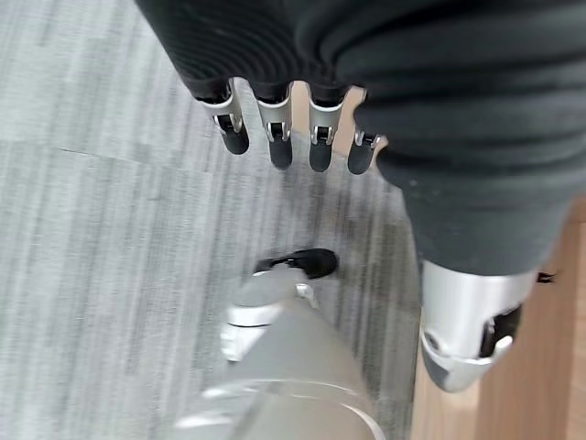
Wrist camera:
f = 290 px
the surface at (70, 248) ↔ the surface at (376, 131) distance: 691 mm
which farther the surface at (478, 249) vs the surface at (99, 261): the surface at (99, 261)
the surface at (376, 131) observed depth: 66 mm
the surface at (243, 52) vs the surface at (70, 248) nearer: the surface at (243, 52)
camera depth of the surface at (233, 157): 637 mm
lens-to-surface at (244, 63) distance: 78 mm
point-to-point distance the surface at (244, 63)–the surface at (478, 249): 75 mm
